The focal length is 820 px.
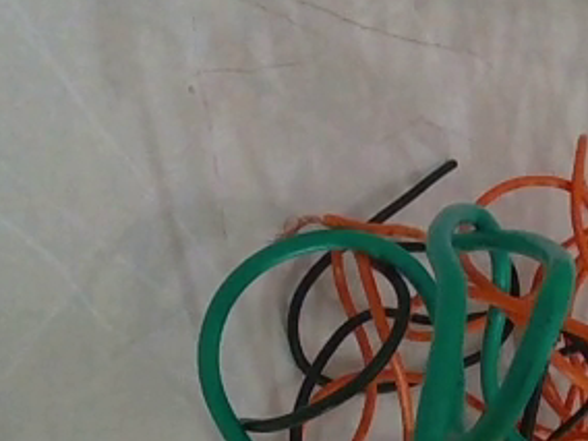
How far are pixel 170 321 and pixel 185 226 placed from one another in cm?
1.5

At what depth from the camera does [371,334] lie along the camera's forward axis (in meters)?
0.146

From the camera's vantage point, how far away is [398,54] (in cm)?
14.8

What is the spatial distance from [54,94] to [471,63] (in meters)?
0.076

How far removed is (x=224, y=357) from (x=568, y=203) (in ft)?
0.263

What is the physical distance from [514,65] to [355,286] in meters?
0.056

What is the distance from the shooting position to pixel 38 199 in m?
0.123

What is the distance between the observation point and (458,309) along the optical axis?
0.077 m

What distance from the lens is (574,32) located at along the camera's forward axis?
166 mm

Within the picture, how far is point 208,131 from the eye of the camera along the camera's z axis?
0.436ft

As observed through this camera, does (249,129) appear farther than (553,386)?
No

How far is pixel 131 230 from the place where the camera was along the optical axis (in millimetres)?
128

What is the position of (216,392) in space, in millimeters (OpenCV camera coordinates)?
(-12, 27, 128)

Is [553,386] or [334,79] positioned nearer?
[334,79]

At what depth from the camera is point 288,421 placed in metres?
0.134

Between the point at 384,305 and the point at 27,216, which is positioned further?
the point at 384,305

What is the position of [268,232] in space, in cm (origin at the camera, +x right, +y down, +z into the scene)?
(-0.4, 0.2, 13.8)
